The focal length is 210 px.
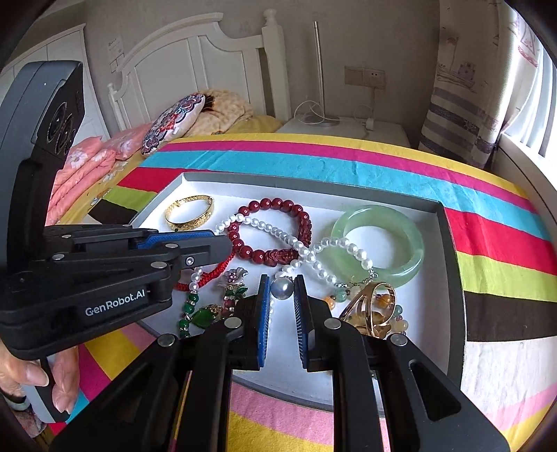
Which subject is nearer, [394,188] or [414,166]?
[394,188]

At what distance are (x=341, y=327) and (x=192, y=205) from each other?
0.220 metres

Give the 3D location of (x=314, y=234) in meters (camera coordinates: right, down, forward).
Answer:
(0.030, 0.004, 0.186)

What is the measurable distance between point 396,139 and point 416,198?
647mm

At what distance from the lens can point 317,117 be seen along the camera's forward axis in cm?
83.2

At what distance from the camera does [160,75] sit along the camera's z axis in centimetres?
92.5

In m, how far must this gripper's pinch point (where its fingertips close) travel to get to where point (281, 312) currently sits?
0.024

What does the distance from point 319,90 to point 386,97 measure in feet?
0.984

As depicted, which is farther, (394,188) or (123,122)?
(123,122)

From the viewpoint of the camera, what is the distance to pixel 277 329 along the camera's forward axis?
132mm

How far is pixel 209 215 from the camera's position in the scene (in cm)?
21.8

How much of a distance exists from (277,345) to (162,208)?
0.195m

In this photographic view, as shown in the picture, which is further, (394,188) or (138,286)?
(394,188)

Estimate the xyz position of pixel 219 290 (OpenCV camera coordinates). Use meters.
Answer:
(-0.047, 0.047, 0.157)

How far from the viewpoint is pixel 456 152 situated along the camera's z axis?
0.458m

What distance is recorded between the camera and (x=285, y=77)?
789mm

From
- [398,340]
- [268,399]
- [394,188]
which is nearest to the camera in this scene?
[398,340]

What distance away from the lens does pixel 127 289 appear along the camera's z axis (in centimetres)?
6.2

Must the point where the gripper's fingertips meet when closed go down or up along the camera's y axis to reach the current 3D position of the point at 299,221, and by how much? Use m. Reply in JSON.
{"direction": "up", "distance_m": 0.044}

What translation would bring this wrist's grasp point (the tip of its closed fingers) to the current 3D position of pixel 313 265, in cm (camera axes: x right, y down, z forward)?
(2.2, -1.2, 2.0)

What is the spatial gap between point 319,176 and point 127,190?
33.1cm

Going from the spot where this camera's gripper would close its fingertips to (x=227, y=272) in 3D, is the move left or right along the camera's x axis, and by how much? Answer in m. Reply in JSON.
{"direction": "left", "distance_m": 0.041}

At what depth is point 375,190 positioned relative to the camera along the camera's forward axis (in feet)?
0.578

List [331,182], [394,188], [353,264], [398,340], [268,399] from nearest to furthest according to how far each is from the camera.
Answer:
[398,340] < [268,399] < [353,264] < [331,182] < [394,188]

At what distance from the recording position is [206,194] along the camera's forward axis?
9.72 inches

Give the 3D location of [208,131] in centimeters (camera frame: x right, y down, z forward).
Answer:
(-29.9, -40.9, 78.8)

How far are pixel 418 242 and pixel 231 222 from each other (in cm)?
16.1
